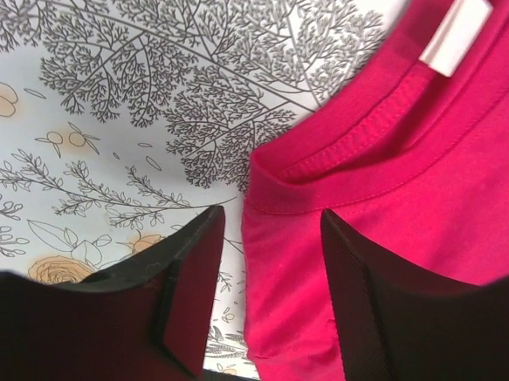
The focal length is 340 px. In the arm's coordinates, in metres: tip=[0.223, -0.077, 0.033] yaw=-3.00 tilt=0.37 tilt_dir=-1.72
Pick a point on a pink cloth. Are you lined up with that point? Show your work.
Pink cloth: pixel (439, 165)
Where the gripper would land: (266, 196)
Error right in the picture ≈ 0.082 m
Error up in the picture ≈ 0.013 m
Picture right, in the arm's axes = (cos(yaw), sin(yaw)) = (cos(-3.00), sin(-3.00)) = (-0.990, -0.141)
Picture up, in the arm's axes = (-sin(yaw), cos(yaw)) = (0.141, -0.990)
Move = error right · picture right + error up · picture up = 0.082 · (-0.990, -0.141) + 0.013 · (0.141, -0.990) = (-0.079, -0.024) m
Goal = tip + move = (0.223, -0.077) + (-0.079, -0.024) = (0.144, -0.101) m
Length of the move = √((-0.079)² + (-0.024)²) = 0.083 m
Lined up (within 0.02 m)? 0.083 ≥ 0.02, so no
